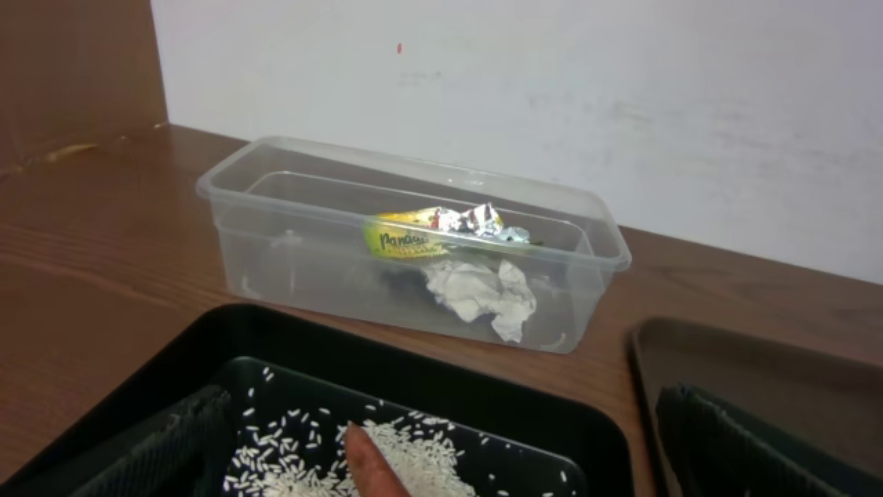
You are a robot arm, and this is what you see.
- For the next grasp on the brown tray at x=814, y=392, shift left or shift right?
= right
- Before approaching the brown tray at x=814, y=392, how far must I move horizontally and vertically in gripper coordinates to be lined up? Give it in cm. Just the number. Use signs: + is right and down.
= [31, 20]
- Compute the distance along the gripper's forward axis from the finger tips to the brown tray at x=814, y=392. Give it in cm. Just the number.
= 21
